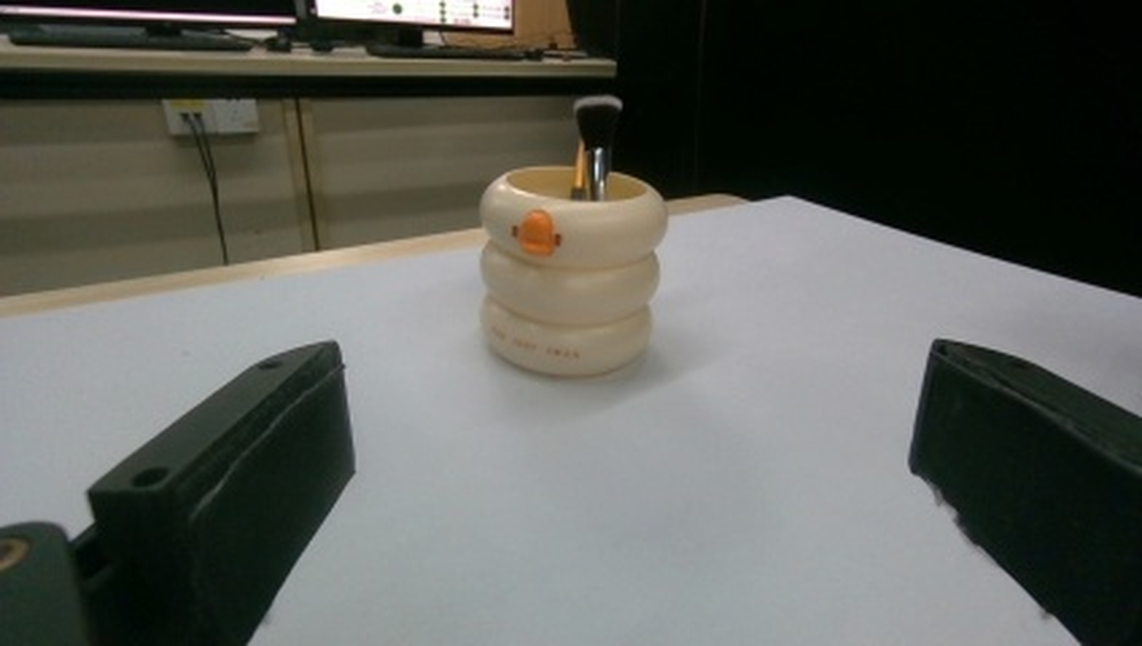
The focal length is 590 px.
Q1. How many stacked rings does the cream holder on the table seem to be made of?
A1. It seems to be made of three stacked rings.

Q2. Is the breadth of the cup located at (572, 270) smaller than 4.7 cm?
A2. No.

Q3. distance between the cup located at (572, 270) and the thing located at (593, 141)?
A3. 9.2 cm.

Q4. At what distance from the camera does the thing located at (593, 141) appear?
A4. 34.1 cm.

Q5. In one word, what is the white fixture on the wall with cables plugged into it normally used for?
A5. Power

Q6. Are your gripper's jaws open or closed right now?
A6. Open

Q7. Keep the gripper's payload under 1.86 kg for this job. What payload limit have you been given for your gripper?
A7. The payload must stay under 1.86 kg.

